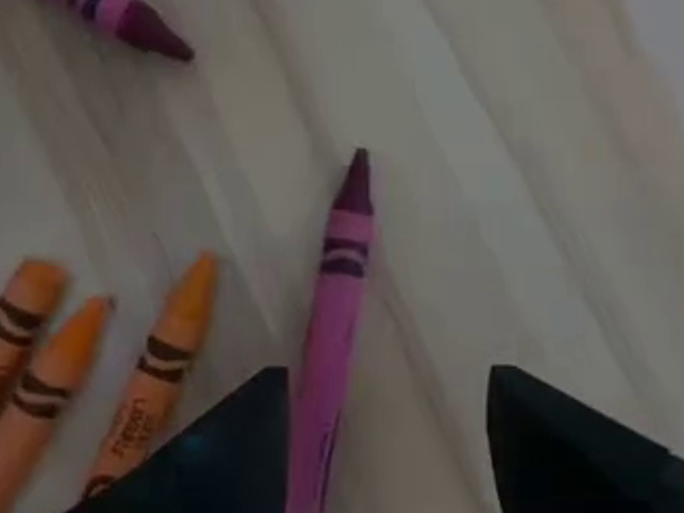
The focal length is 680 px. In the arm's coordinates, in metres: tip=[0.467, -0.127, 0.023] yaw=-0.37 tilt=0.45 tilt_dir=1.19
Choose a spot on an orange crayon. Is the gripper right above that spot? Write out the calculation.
Orange crayon: at (53, 377)
Spot straight below the gripper: (377, 382)
Error right in the picture ≈ -0.062 m
Error up in the picture ≈ 0.000 m
Picture right, in the arm's axes = (cos(yaw), sin(yaw)) = (cos(-0.37), sin(-0.37)) = (0.932, -0.362)
Picture up, in the arm's axes = (-sin(yaw), cos(yaw)) = (0.362, 0.932)
Move = error right · picture right + error up · picture up = -0.062 · (0.932, -0.362) + 0.000 · (0.362, 0.932) = (-0.058, 0.022) m
Target = tip + move = (0.467, -0.127) + (-0.058, 0.022) = (0.409, -0.105) m
Length of the move = √((-0.058)² + 0.022²) = 0.062 m
Lined up (within 0.02 m)? 0.062 ≥ 0.02, so no
